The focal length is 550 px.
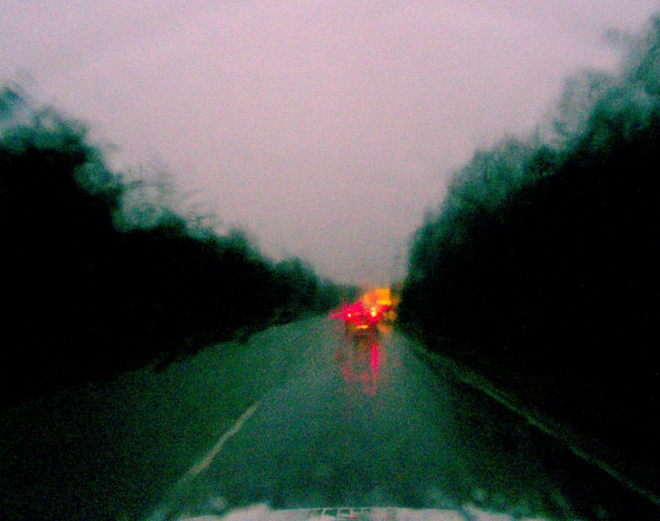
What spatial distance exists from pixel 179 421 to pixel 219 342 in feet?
52.7

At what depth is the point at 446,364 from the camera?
1356cm

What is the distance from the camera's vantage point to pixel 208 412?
7479 mm

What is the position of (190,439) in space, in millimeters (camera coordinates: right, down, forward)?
(-1657, 2080, 6275)

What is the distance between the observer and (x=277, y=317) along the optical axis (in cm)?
4482

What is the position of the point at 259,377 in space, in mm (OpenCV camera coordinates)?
(-1569, 2535, 11680)

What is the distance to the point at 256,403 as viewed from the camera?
27.2 feet

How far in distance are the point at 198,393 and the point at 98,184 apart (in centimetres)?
1445

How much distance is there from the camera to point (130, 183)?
2752 centimetres

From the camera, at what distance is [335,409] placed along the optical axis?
24.8 ft

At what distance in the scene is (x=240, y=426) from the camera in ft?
22.7

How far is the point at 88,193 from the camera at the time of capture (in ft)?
68.8

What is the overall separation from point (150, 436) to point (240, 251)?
50347mm

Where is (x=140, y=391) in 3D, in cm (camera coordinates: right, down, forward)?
(-351, 240, 993)

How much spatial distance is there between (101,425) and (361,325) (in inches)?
738

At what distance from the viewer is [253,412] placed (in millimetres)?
7730
